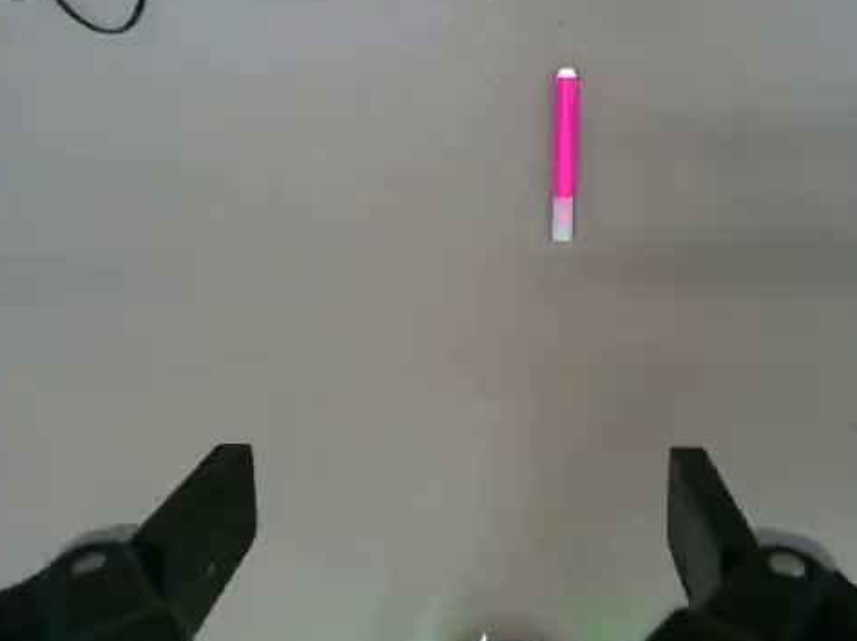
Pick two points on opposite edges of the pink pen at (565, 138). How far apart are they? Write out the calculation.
True size: about 13.4 cm
Edge pixels: (562, 241), (568, 69)
Size in pixels = sqrt((568 - 562)^2 + (241 - 69)^2) = 172 px
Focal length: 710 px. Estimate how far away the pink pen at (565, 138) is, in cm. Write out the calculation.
Distance = focal length * true size / size in pixels = 710 * 13.4 / 172 = 55.3 cm
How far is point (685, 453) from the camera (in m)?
0.13
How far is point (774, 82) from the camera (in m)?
0.53
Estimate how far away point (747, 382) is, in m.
0.59
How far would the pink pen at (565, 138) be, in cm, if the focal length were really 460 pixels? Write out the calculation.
Distance = focal length * true size / size in pixels = 460 * 13.4 / 172 = 35.8 cm
